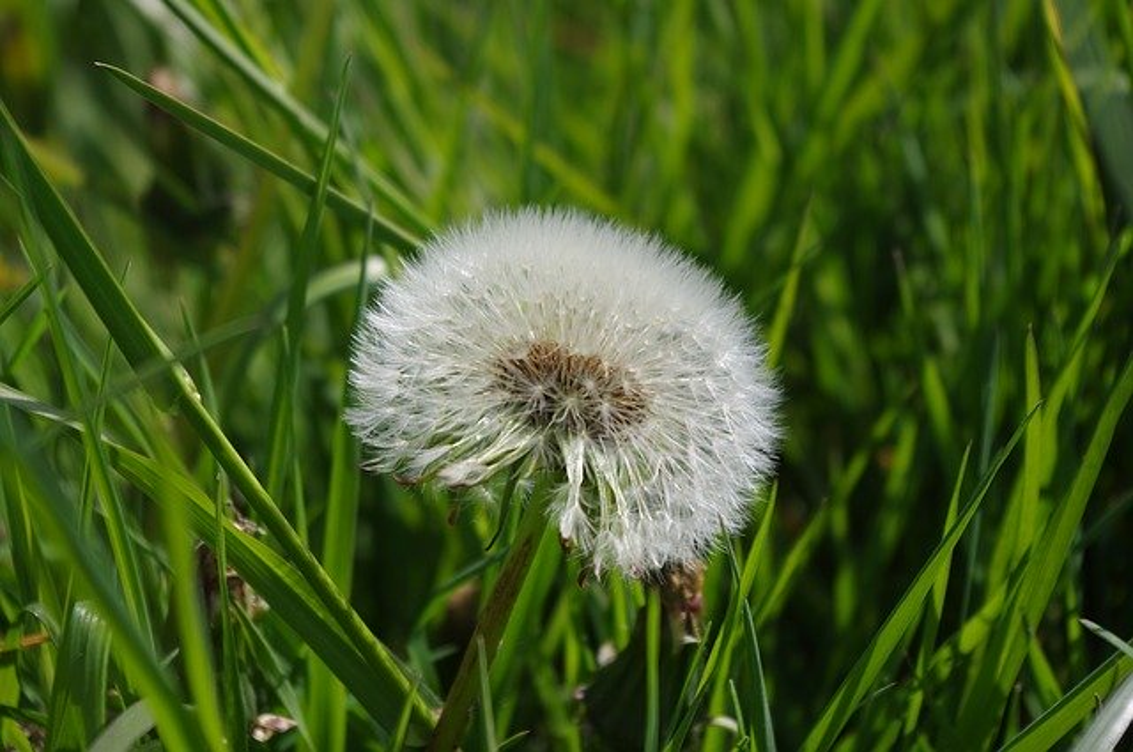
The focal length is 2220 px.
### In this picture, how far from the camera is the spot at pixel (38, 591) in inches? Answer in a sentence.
Seen from the camera, the spot at pixel (38, 591) lies at a depth of 9.0 inches.

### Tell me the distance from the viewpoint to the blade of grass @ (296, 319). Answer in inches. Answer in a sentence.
The camera is separated from the blade of grass @ (296, 319) by 9.3 inches.

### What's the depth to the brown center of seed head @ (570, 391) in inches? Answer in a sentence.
Looking through the camera, the brown center of seed head @ (570, 391) is about 8.7 inches away.

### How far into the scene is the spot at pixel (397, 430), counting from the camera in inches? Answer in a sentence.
Seen from the camera, the spot at pixel (397, 430) lies at a depth of 8.7 inches.

